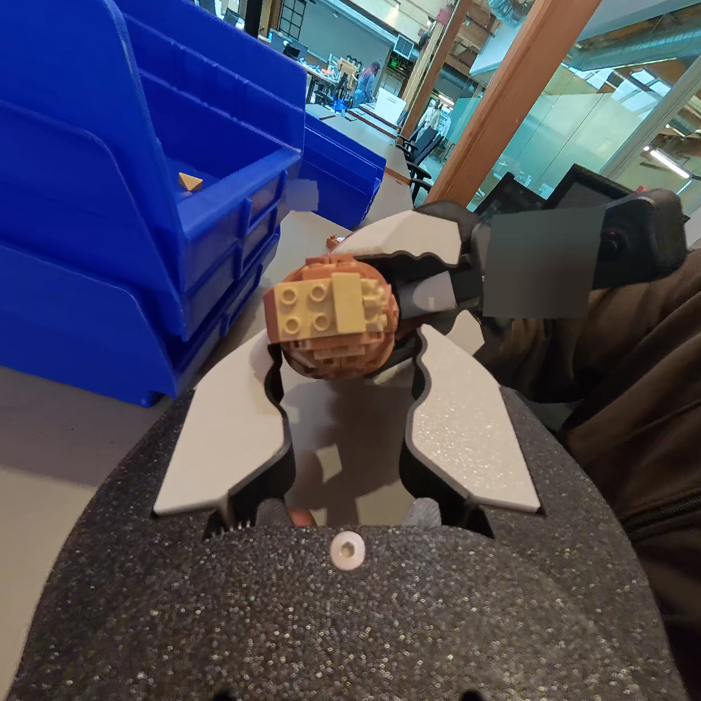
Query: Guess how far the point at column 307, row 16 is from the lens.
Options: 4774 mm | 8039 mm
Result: 4774 mm
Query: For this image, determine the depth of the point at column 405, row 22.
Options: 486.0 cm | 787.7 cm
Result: 486.0 cm
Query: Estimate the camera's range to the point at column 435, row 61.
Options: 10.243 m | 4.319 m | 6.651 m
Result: 4.319 m
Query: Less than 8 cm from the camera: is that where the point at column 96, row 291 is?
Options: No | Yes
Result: No
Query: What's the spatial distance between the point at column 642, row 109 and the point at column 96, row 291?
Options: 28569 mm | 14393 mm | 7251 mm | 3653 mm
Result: 3653 mm
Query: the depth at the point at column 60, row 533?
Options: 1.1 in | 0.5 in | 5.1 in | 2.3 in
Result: 5.1 in
